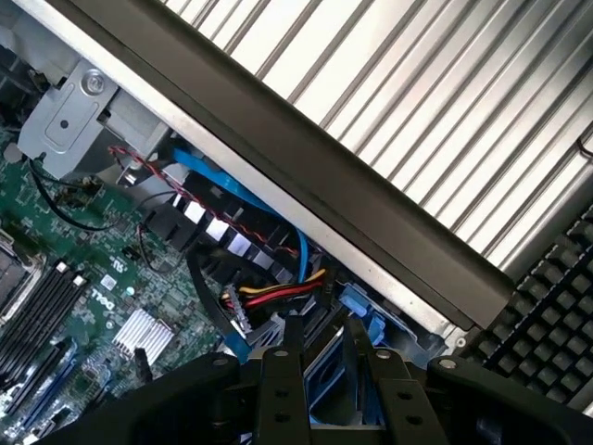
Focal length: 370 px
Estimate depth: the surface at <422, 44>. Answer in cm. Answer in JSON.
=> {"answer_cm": 35}
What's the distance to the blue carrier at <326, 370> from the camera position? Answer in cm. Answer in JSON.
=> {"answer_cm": 25}
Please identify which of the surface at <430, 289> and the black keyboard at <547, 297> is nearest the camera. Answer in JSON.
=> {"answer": "surface at <430, 289>"}
